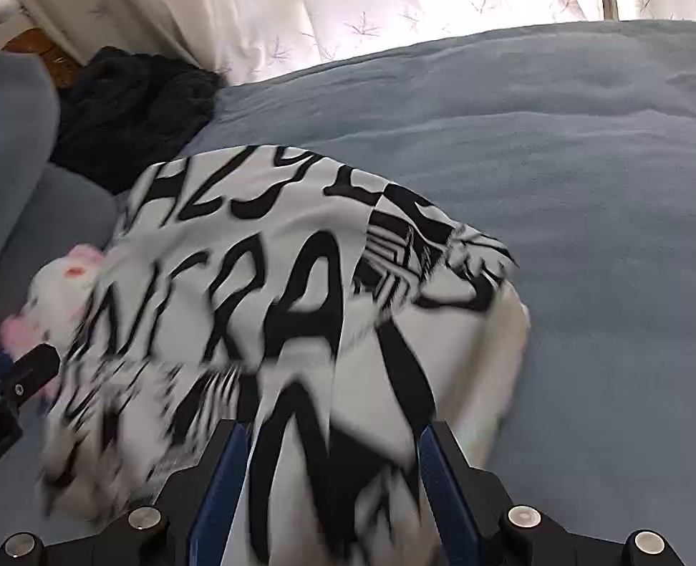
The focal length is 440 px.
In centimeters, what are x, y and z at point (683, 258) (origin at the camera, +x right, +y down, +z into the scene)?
(36.7, -3.3, 37.8)

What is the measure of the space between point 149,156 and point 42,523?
886 mm

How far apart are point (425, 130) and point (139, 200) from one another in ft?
1.367

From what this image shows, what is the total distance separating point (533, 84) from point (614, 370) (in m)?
0.503

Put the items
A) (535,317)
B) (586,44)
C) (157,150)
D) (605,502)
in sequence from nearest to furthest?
1. (605,502)
2. (535,317)
3. (586,44)
4. (157,150)

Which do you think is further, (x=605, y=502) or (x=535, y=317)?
(x=535, y=317)

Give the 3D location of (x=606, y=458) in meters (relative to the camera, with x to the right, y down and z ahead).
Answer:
(0.216, 0.139, 0.297)

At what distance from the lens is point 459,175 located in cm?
54.8

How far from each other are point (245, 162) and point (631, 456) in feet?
1.432

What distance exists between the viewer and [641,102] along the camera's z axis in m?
0.539

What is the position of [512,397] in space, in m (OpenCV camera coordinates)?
(0.146, 0.098, 0.359)

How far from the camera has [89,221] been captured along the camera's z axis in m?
0.777

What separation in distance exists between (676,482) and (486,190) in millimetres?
389

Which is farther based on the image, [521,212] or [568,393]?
[521,212]

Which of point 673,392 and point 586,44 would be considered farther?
point 586,44

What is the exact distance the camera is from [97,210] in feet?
2.633

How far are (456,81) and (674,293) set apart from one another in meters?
0.515

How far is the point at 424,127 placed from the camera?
2.091 feet

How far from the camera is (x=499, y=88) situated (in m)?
0.652

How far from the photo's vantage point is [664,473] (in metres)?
0.268

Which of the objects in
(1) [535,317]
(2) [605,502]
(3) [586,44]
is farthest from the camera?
(3) [586,44]

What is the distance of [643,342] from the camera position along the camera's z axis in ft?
1.135

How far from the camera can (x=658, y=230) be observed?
1.340 ft
